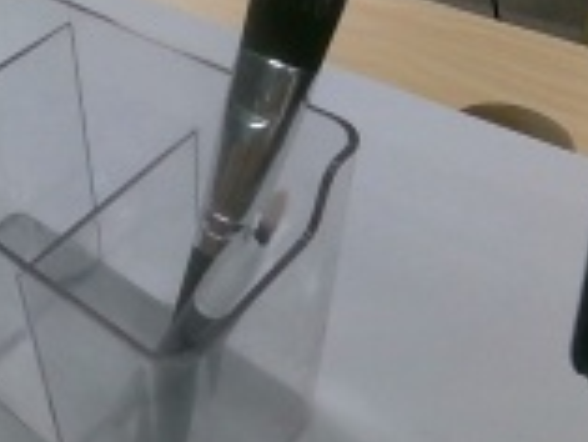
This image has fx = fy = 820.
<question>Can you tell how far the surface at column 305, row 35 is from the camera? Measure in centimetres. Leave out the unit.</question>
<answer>16.2</answer>
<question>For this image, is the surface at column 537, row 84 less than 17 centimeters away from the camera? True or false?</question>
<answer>False.</answer>
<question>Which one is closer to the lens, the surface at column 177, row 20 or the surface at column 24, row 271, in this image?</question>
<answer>surface at column 24, row 271</answer>
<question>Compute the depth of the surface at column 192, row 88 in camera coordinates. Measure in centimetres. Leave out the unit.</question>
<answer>18.8</answer>
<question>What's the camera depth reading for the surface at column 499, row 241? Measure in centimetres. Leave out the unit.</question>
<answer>28.7</answer>
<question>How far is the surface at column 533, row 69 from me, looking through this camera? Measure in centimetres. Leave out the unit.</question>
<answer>39.4</answer>
